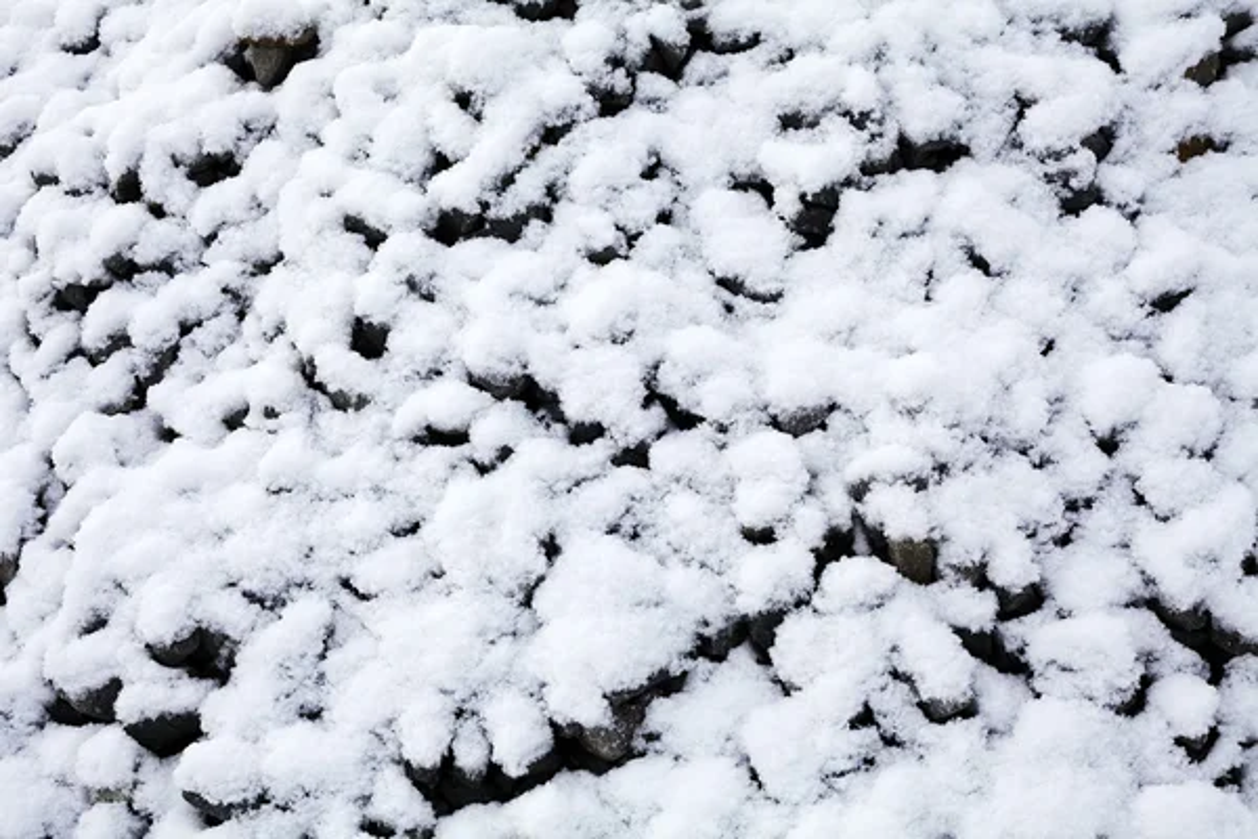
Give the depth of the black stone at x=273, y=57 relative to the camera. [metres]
1.9

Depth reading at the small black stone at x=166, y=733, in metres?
1.6

